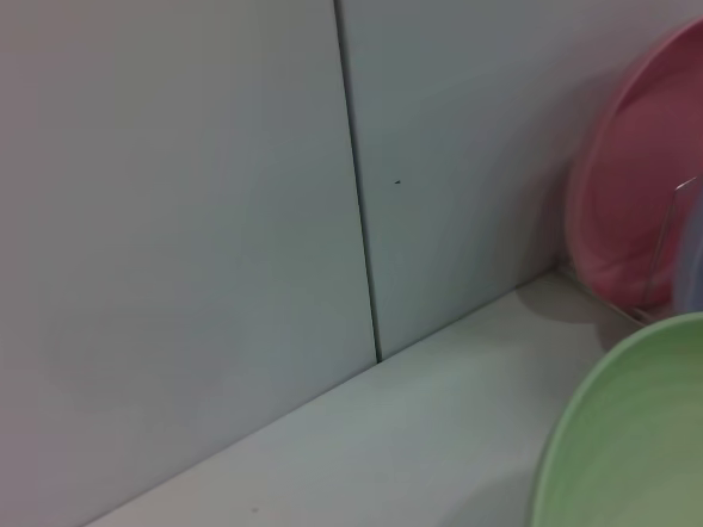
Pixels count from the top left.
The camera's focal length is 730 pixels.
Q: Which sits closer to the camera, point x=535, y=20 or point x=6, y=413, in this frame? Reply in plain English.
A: Between point x=535, y=20 and point x=6, y=413, the one that comes first in depth is point x=6, y=413.
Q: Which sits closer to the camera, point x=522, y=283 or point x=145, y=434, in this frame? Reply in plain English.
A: Between point x=522, y=283 and point x=145, y=434, the one that comes first in depth is point x=145, y=434.
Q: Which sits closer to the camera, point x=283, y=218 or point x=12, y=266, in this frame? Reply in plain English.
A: Between point x=283, y=218 and point x=12, y=266, the one that comes first in depth is point x=12, y=266.
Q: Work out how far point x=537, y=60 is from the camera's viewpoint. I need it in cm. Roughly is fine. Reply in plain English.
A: Point x=537, y=60 sits 46 cm from the camera.
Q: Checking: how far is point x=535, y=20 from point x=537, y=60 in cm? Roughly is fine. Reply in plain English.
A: Point x=537, y=60 lies at a distance from point x=535, y=20 of about 3 cm.
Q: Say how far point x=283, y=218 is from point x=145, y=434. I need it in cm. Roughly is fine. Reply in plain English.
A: Taking depth into account, point x=283, y=218 and point x=145, y=434 are 15 cm apart.
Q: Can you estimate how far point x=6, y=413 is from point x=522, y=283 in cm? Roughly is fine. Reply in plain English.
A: In the real scene, point x=522, y=283 and point x=6, y=413 are separated by 38 cm, point to point.
